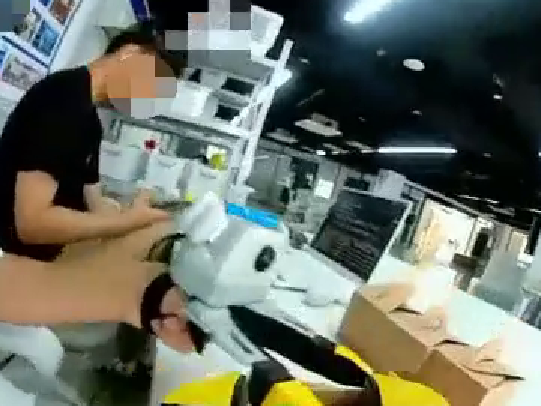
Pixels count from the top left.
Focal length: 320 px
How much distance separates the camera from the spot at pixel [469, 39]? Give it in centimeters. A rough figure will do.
about 209cm
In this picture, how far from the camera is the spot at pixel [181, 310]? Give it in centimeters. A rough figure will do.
about 23cm
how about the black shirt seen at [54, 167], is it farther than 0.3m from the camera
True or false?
true
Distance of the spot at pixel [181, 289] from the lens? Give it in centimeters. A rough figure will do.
about 23cm
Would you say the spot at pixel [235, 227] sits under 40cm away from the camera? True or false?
true
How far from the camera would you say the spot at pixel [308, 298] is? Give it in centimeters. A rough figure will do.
about 60cm
